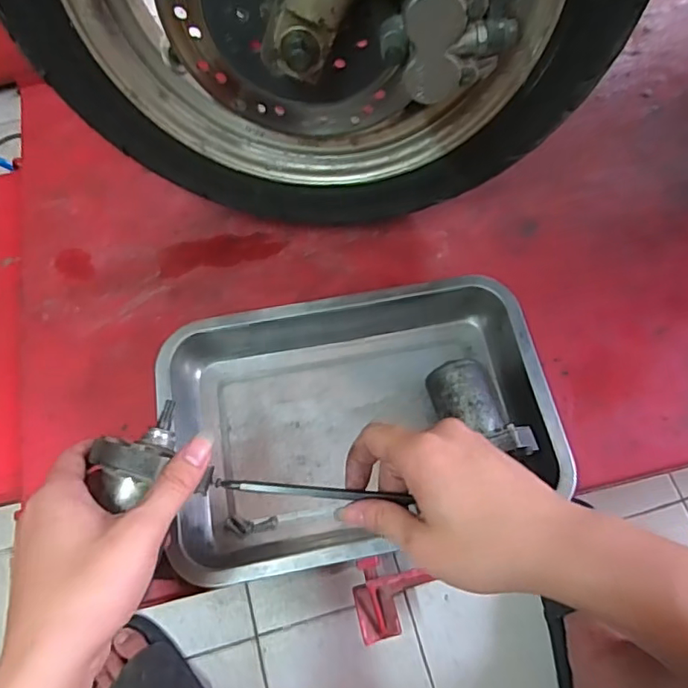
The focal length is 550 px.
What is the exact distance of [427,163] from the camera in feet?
1.55

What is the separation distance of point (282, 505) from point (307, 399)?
3.64 inches

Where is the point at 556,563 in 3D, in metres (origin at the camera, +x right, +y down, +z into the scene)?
(0.101, 0.104, 0.263)

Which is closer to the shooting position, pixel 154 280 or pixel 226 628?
pixel 154 280

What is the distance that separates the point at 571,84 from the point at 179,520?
0.43m

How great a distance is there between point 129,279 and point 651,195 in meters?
0.54

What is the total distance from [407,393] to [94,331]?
30.1cm

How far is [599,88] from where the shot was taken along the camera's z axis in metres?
0.62

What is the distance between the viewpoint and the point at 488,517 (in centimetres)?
28.0

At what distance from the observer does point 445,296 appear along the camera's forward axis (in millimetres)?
494

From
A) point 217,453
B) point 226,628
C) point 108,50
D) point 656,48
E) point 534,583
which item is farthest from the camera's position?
point 226,628

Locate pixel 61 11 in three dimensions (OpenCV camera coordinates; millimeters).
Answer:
(-190, -224, 374)

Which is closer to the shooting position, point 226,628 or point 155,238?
point 155,238

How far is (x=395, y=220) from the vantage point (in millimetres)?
562

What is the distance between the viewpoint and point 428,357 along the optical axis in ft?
1.67

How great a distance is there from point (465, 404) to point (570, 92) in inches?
9.62

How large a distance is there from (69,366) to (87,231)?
0.15m

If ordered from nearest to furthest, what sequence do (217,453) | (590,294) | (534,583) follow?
(534,583) < (217,453) < (590,294)

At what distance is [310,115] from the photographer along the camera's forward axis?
41.5 centimetres

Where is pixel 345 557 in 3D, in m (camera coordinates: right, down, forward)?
(0.001, 0.155, 0.404)

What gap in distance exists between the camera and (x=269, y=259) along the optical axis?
55.4 cm

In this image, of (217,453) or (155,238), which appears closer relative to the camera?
(217,453)

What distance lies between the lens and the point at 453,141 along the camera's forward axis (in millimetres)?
458
